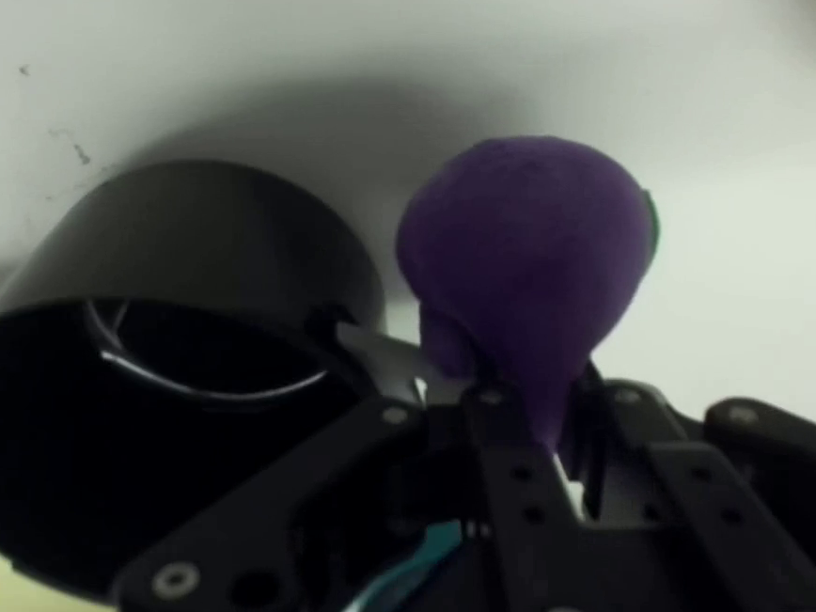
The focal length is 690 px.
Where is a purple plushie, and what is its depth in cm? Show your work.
Position in the image: (526, 227)
Edge pixels: (455, 376), (576, 143)
Apparent span = √((576 - 455)² + (376 - 143)²) = 263 px
Actual span ≈ 6.1 cm
Depth = focal length · actual span / apparent span = 690 · 6.1 / 263 = 16.0 cm
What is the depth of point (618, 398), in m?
0.126
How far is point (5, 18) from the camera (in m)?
0.192
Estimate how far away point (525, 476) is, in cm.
9.7
